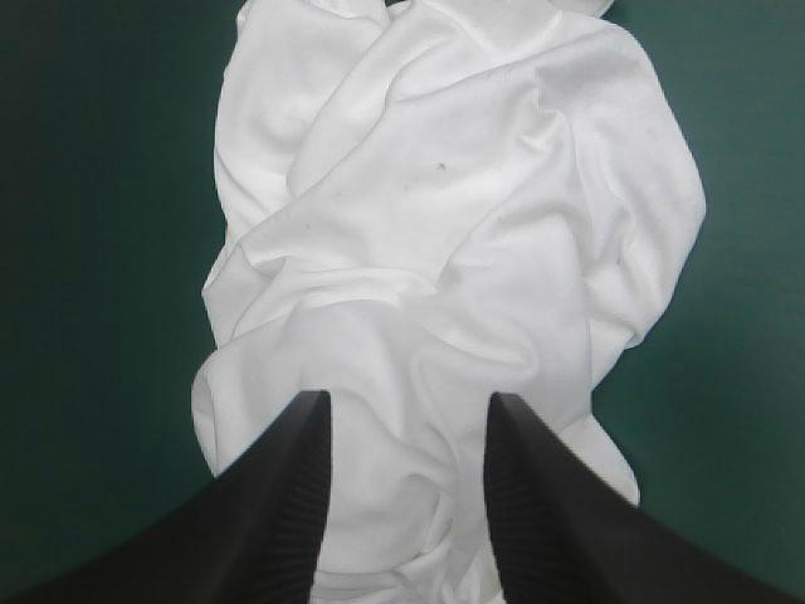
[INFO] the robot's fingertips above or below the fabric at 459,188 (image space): below
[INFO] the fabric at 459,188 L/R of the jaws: right
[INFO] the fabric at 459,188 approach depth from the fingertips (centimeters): 14.7
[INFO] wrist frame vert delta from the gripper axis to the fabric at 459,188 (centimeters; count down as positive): -1.6
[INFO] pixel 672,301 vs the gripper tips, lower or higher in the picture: higher
